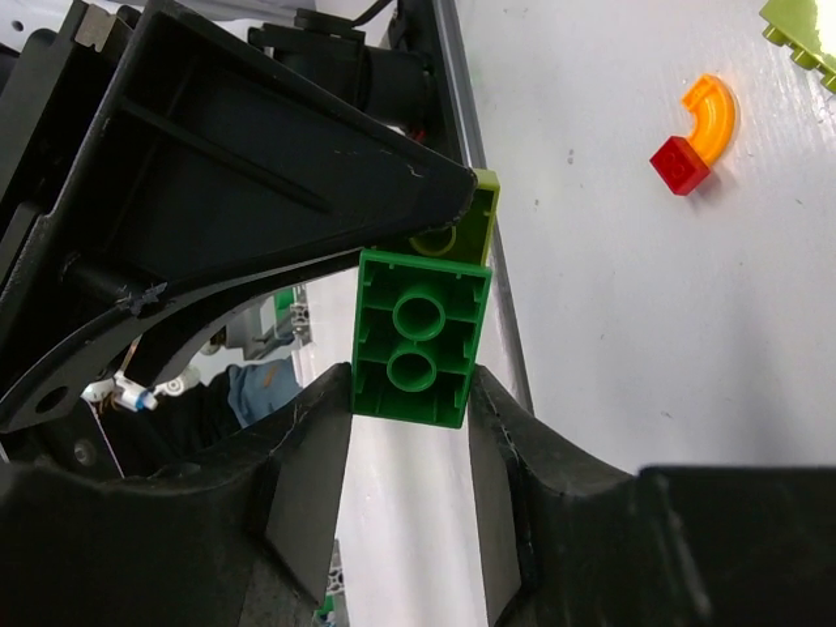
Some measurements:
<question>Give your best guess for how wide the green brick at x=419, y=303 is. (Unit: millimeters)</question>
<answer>Roughly 32 mm.</answer>
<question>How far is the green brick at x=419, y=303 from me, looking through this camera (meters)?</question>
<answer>Roughly 0.137 m.</answer>
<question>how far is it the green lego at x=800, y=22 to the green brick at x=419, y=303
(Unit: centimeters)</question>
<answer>Roughly 17.3 cm.</answer>
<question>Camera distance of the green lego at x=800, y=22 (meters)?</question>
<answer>Roughly 0.181 m.</answer>
